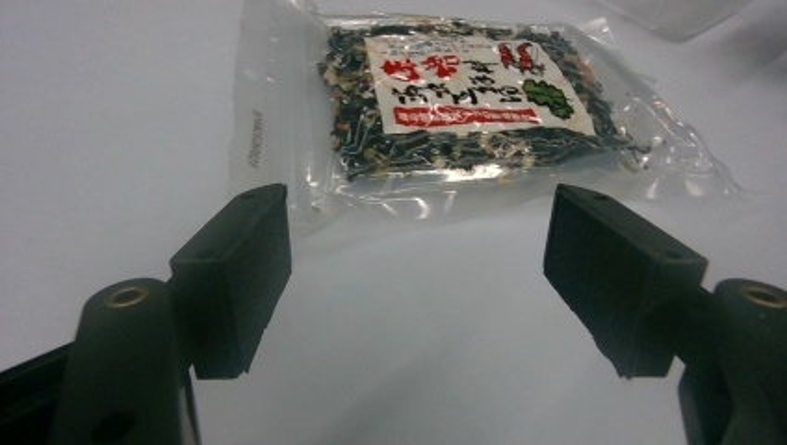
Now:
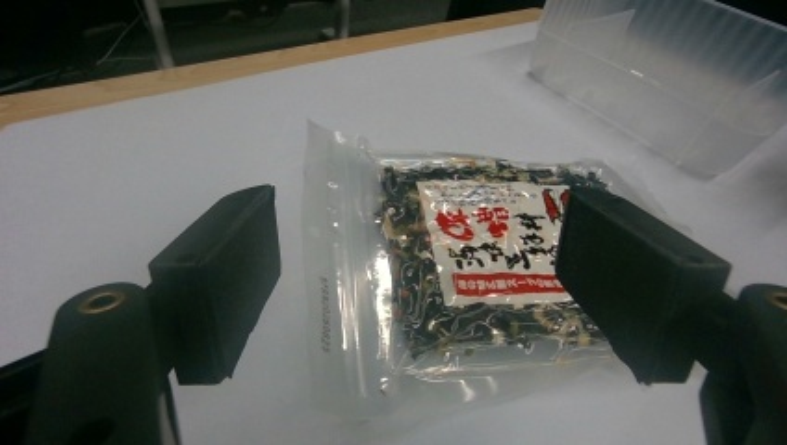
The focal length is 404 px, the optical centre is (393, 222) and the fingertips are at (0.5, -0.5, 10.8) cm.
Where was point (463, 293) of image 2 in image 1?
[403, 123]
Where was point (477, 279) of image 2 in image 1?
[420, 112]
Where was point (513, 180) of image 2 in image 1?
[468, 35]
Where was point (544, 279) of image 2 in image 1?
[492, 112]
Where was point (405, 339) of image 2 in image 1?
[341, 165]
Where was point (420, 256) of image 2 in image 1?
[362, 96]
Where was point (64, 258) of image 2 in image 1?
out of view
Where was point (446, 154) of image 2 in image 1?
[398, 14]
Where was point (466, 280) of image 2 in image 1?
[408, 113]
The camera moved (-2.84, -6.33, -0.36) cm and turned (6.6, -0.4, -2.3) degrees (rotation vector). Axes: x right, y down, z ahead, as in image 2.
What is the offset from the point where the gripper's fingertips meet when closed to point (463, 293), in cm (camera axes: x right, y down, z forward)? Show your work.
Same point in image 1: (403, 123)
Lens distortion: small
Without the rotation = (403, 123) rotated by (-6.6, 0.4, 2.3) degrees = (409, 172)
Parallax in y = 172 − 293 = -121 px
Pixels from centre = 172 − 222 = -50 px
Depth = (focal length × move down − pixels from centre × move ahead) / parallax = (404 × (-6.33) − (-50) × (-0.36)) / (-121) = (-2557.32 − 18) / (-121) = -2575.32 / (-121) = 21.3 cm
Right of the camera = (x − centre x) × depth / focal length = (463 − 393) × 21.3 / 404 = 3.7 cm
Down from the camera = (y − centre y) × depth / focal length = (293 − 222) × 21.3 / 404 = 3.7 cm
From the fingertips = (right, down, depth) − fingertips = (3.7, 3.7, 21.3) − (0.5, -0.5, 10.8) = (3.2, 4.2, 10.5) cm
Would the fingertips close on that exact spot? no
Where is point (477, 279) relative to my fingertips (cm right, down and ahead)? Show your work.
Same point in image 1: (420, 112)
Lens distortion: small
Without the rotation = (420, 112) rotated by (-6.6, 0.4, 2.3) degrees = (426, 162)
Parallax in y = 162 − 279 = -117 px
Pixels from centre = 162 − 222 = -60 px
Depth = (focal length × move down − pixels from centre × move ahead) / parallax = (404 × (-6.33) − (-60) × (-0.36)) / (-117) = (-2557.32 − 21.6) / (-117) = -2578.92 / (-117) = 22.0 cm
Right of the camera = (x − centre x) × depth / focal length = (477 − 393) × 22.0 / 404 = 4.6 cm
Down from the camera = (y − centre y) × depth / focal length = (279 − 222) × 22.0 / 404 = 3.1 cm
From the fingertips = (right, down, depth) − fingertips = (4.6, 3.1, 22.0) − (0.5, -0.5, 10.8) = (4.1, 3.6, 11.2) cm
Would the fingertips close on that exact spot? no
